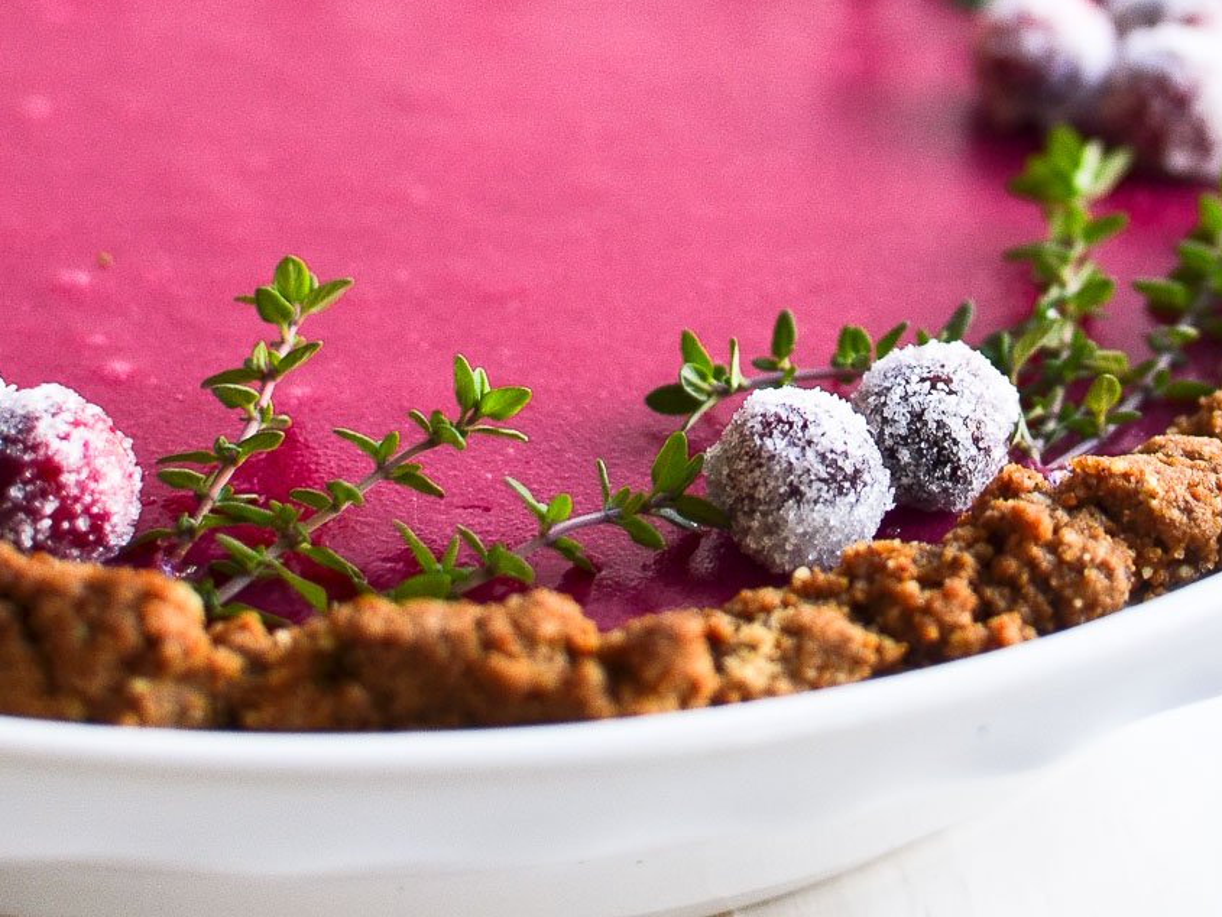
<question>If I'm looking through this camera, how far away is the sugar-coated cranberry cluster at (861, 451)?
A: 335 mm
B: 573 mm</question>
<answer>A</answer>
<question>If I'm looking through this camera, how far away is the sugared cranberry at (797, 479)?
A: 216 mm
B: 331 mm</question>
<answer>B</answer>
<question>If I'm looking through this camera, how far away is point (339, 512)?
A: 1561 mm
B: 340 mm
C: 729 mm
D: 159 mm</question>
<answer>B</answer>
<question>If I'm looking through this camera, how far away is point (116, 634)?
A: 191 mm
B: 303 mm</question>
<answer>B</answer>
<question>If I'm looking through this camera, how far away is point (431, 295)?
A: 1602 mm
B: 990 mm
C: 378 mm
D: 612 mm</question>
<answer>C</answer>
<question>If I'm looking through this camera, how far away is point (162, 399)?
A: 357 mm
B: 747 mm
C: 1562 mm</question>
<answer>A</answer>
<question>How far is the sugared cranberry at (797, 479) away from point (162, 399)?
A: 68 mm
B: 209 mm
C: 119 mm</question>
<answer>A</answer>
<question>What's the spatial distance between the sugar-coated cranberry cluster at (861, 451) and point (116, 634)?
A: 101 mm
B: 213 mm
C: 147 mm
D: 70 mm</question>
<answer>D</answer>
